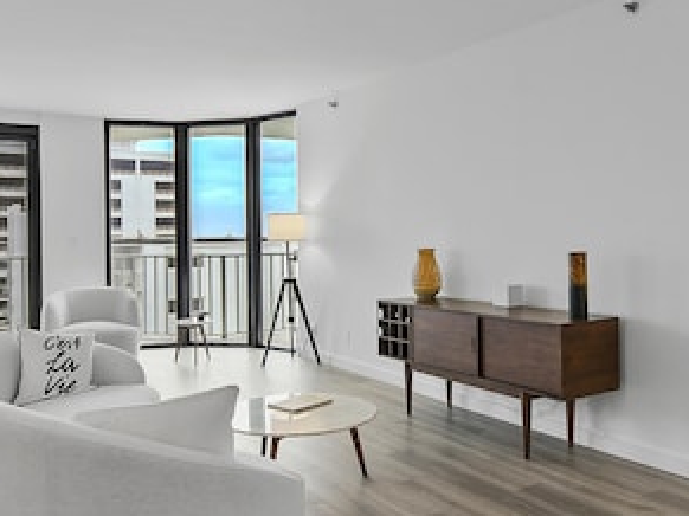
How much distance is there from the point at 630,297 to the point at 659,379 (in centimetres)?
47

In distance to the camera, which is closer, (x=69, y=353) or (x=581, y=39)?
(x=69, y=353)

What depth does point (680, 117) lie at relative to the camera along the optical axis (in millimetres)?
4051

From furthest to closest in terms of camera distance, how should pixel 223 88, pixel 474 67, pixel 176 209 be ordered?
pixel 176 209 → pixel 223 88 → pixel 474 67

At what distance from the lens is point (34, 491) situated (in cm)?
183

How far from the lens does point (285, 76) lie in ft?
20.1

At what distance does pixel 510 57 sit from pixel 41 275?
4.82m

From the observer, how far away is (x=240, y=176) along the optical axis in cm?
809

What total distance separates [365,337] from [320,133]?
1.99m

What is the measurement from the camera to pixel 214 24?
4.60 m

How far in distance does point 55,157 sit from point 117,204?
0.84 m

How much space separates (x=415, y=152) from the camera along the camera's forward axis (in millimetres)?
5938

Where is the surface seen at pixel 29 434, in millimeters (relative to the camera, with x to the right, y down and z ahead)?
(-823, 459, 1835)

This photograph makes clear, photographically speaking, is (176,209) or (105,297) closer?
(105,297)

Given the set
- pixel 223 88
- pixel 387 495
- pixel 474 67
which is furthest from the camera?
pixel 223 88

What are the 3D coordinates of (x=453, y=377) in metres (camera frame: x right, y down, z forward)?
(0.67, 0.76, 4.73)

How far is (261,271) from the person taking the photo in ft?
26.6

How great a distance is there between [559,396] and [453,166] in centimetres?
209

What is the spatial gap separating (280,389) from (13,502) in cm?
415

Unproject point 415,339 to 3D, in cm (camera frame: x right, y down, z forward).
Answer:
(46, 56, 510)

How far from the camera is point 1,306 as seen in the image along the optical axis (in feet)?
23.7

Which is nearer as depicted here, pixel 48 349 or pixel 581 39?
pixel 48 349

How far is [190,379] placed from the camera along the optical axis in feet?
20.9
